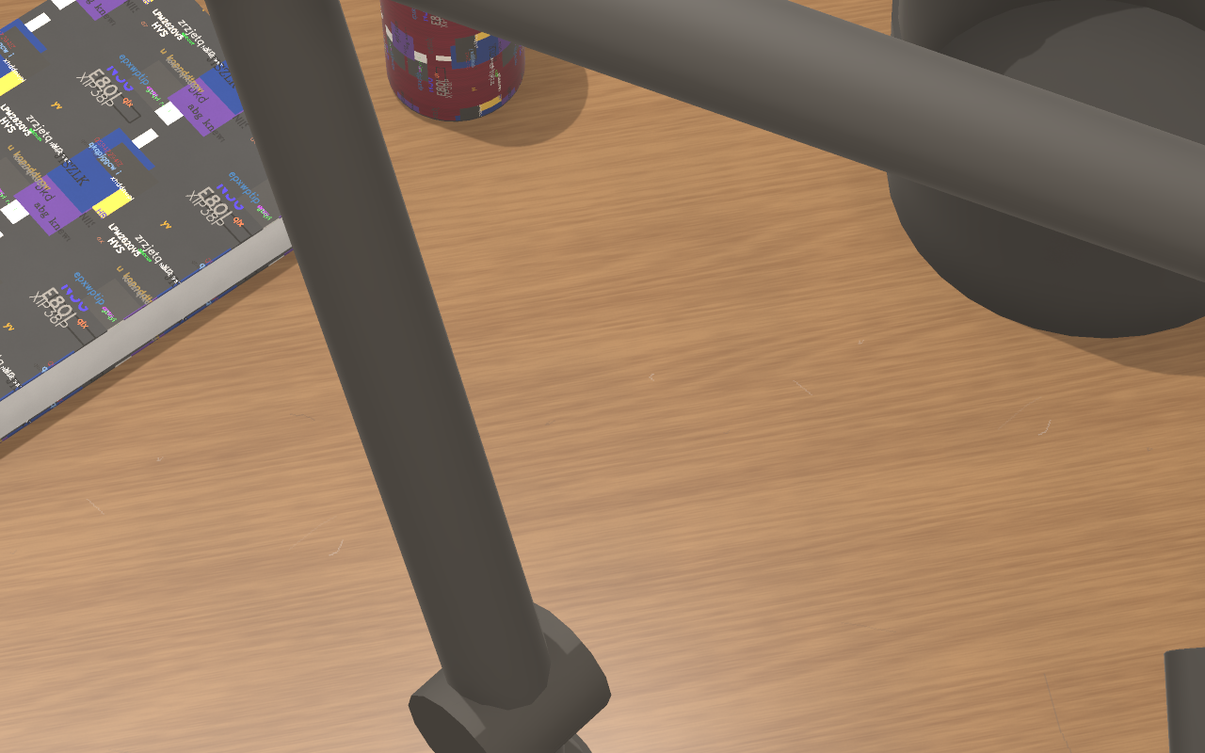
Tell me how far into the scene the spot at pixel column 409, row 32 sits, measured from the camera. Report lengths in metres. 1.85m
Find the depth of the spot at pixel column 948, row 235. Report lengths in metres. 1.82m
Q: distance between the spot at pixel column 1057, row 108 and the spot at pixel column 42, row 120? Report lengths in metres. 0.71m
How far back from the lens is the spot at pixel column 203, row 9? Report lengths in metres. 1.90m
